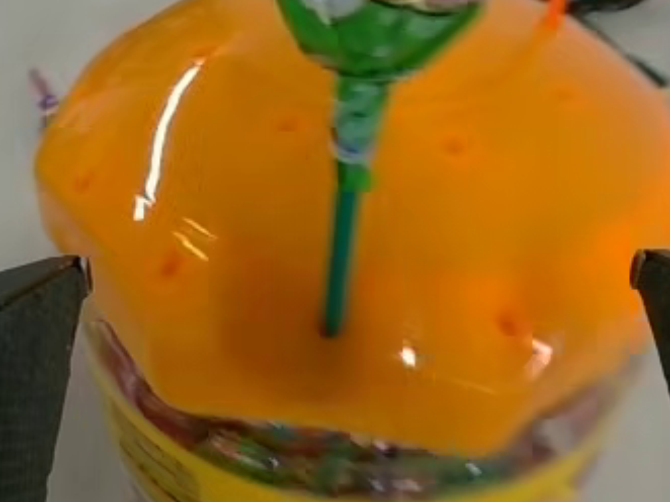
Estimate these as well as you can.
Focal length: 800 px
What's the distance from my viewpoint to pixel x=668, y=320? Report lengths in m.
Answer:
Around 0.097 m
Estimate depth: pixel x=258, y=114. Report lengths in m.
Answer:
Around 0.153 m
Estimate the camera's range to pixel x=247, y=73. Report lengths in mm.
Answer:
Around 161 mm
